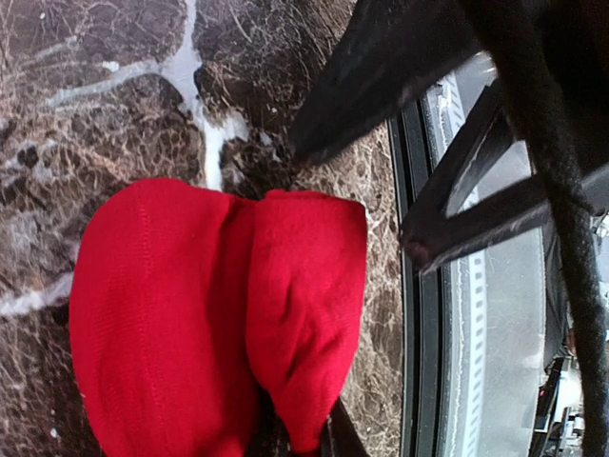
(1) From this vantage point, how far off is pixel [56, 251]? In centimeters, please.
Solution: 6.5 cm.
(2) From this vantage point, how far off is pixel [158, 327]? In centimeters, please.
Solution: 7.0 cm.
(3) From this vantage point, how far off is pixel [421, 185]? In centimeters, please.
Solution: 18.0 cm.
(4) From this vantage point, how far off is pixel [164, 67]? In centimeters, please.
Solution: 8.8 cm.
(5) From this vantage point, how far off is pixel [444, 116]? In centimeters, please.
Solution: 21.5 cm.
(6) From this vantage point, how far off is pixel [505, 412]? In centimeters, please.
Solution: 27.2 cm.
